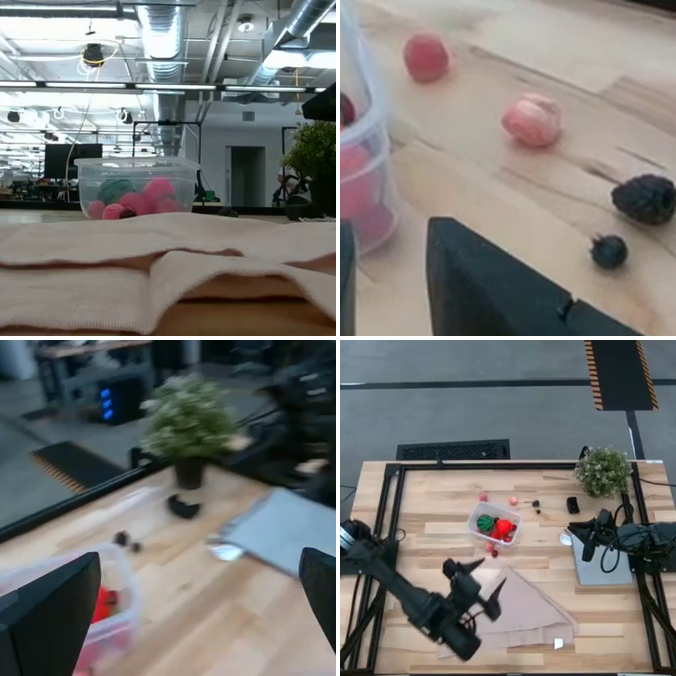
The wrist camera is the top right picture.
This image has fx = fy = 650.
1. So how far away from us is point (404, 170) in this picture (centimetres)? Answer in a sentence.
Along the camera's viewing axis, point (404, 170) is 38.4 centimetres out.
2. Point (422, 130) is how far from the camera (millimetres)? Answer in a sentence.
Looking through the camera, point (422, 130) is about 411 millimetres away.
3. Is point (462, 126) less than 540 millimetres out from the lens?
Yes
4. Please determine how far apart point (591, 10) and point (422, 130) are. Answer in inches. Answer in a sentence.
The distance separating point (591, 10) and point (422, 130) is roughly 6.3 inches.
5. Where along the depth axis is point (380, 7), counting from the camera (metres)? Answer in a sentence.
From where the picture was taken, point (380, 7) is about 0.569 metres away.
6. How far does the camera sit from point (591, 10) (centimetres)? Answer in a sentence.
Point (591, 10) lies at roughly 48.7 centimetres from the camera.
